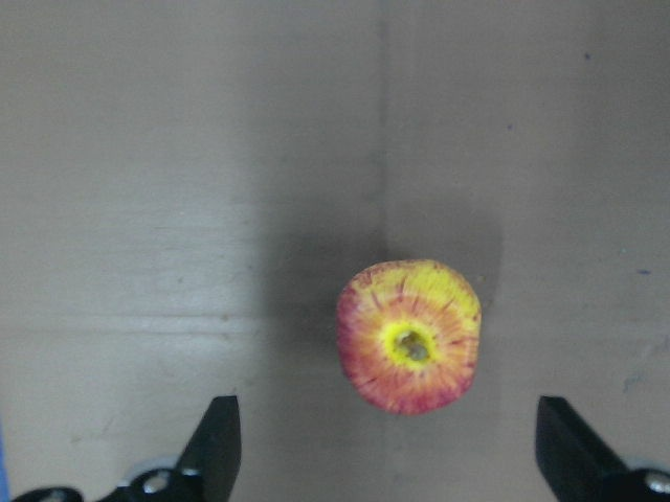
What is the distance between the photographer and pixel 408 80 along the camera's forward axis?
240 millimetres

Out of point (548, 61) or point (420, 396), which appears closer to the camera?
point (420, 396)

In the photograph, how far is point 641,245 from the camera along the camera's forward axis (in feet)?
0.810

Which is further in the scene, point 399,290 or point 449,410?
point 449,410

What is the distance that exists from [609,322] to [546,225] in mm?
62

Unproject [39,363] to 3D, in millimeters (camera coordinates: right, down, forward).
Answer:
(-170, 63, 276)

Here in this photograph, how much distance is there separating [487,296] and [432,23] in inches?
5.49

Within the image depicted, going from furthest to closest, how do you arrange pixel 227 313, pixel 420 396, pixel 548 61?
pixel 227 313 > pixel 548 61 > pixel 420 396

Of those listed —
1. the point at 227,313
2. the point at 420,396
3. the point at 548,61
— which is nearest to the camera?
the point at 420,396

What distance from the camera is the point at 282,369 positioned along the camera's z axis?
26.8cm

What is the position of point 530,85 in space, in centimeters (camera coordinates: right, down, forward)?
(9.4, -8.2, 23.7)

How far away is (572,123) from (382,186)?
0.098 m

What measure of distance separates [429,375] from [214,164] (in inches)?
5.89

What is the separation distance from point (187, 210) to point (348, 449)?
15.8 centimetres

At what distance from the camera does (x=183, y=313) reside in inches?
10.45

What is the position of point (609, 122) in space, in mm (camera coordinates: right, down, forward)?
(134, -64, 238)

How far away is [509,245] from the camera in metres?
0.251

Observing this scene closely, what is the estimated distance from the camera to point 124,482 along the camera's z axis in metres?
0.284

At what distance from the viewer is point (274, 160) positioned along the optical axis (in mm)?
250

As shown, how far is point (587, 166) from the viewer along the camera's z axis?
0.242 meters

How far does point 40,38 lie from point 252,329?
185mm

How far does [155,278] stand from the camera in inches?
10.37

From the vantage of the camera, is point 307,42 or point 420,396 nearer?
point 420,396
